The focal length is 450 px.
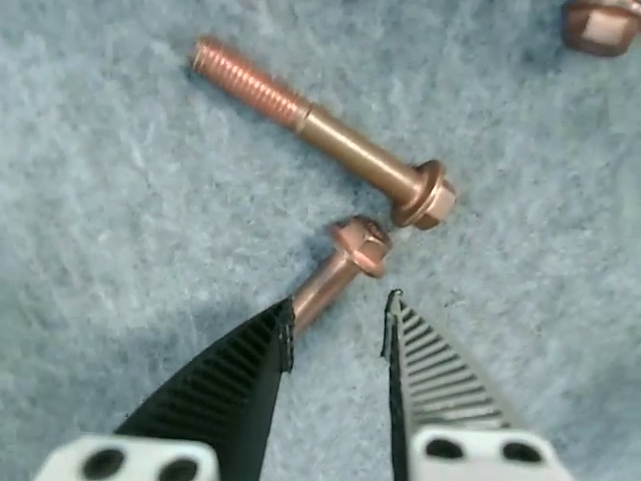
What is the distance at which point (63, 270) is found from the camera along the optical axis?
128 millimetres

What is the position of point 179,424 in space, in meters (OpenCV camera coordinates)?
(-0.026, 0.034, 0.084)

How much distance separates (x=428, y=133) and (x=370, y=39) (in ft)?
0.096

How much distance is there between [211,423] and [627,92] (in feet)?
0.448

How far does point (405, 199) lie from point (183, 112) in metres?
0.061

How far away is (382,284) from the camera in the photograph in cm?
14.3

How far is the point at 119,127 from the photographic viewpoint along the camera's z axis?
11.4 cm

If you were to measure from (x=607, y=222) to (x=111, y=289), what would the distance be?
0.153m

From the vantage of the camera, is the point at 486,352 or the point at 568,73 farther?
the point at 486,352

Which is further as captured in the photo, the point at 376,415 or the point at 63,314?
the point at 376,415

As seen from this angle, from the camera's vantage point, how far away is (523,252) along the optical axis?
144mm

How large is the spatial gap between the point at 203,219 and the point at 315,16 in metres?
0.060

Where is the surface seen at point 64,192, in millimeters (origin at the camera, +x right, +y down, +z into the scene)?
(-67, -12, 119)

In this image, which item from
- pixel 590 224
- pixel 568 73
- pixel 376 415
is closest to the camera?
pixel 568 73

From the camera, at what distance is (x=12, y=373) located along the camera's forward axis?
0.460ft

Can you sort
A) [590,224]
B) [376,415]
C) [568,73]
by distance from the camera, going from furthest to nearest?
1. [376,415]
2. [590,224]
3. [568,73]

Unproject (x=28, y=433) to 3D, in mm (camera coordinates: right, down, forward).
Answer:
(-97, 65, 151)

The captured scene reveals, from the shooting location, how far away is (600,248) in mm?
147

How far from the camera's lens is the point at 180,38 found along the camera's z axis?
4.24 inches

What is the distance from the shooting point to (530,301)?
0.502 feet

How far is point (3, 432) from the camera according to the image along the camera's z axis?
14.9cm

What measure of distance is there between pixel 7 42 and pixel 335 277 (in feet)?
0.325
